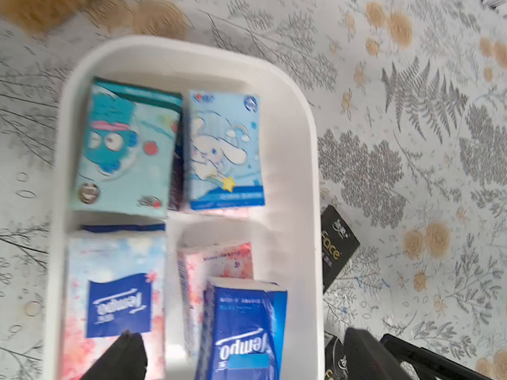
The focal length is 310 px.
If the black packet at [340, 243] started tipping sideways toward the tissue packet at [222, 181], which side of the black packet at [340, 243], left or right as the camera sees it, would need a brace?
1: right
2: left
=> 2
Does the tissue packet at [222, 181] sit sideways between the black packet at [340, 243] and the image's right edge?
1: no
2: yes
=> 1
